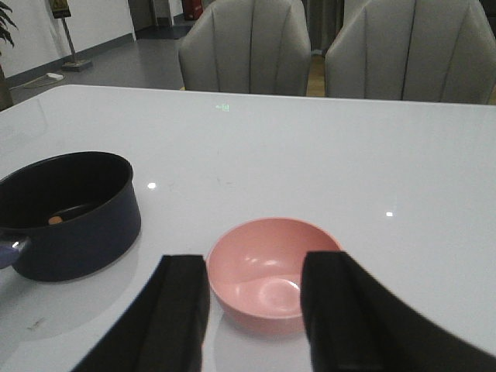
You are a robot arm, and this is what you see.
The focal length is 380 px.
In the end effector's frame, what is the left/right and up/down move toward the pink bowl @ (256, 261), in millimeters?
6 millimeters right, 162 millimeters down
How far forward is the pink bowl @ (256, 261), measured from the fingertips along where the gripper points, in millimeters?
roughly 261 millimeters
